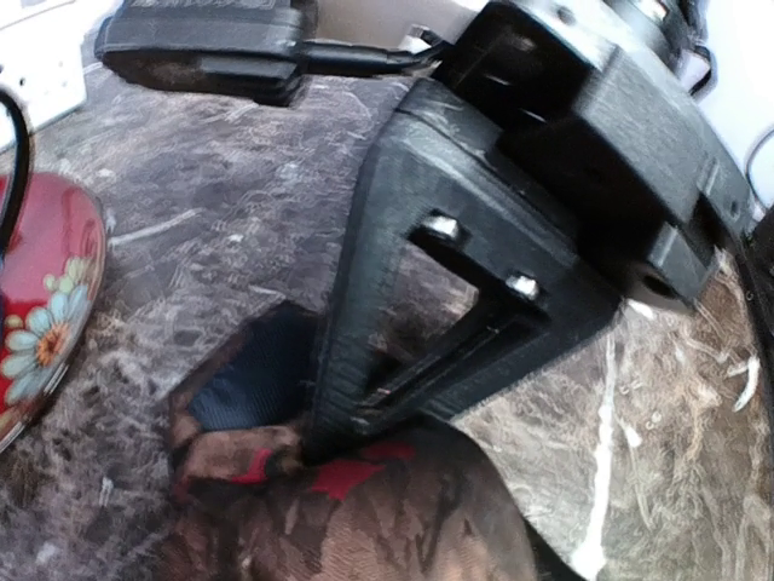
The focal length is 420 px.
Prompt: Give me the in-plane correction for aiming the gripper at the red floral saucer at <52, 271>.
A: right: 13.0cm, up: 4.2cm
B: left: 13.0cm, down: 4.2cm
C: left: 13.0cm, up: 4.2cm
D: right: 13.0cm, down: 4.2cm
Response: C

Prompt: How much more forward travel do the fingers need to be level with the red floral saucer at <52, 271>?
A: 5.7cm
B: 11.1cm
C: 21.8cm
D: 42.5cm
Response: A

Prompt: Am I, at my fingertips, closer than 2.2cm to the brown fabric at <452, 521>?
A: No
B: Yes
Response: A

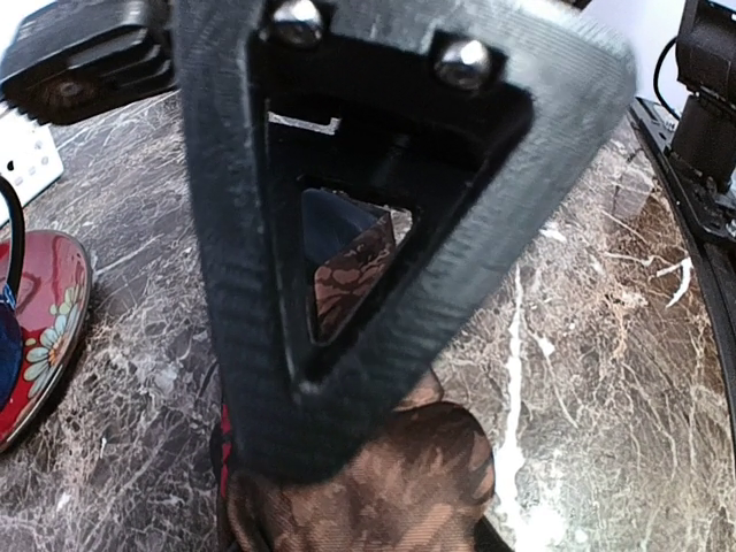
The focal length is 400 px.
Prompt: Give me the in-plane correction for aiming the gripper at the red floral saucer at <54, 290>.
A: right: 16.5cm, up: 1.3cm
B: left: 16.5cm, up: 1.3cm
Response: B

Prompt: How much more forward travel do the fingers need to be level with the red floral saucer at <54, 290>?
A: 16.3cm
B: 8.7cm
Response: B

Prompt: Am I, at my fingertips, closer than 10cm to the brown fabric at <426, 462>?
A: No
B: Yes
Response: B

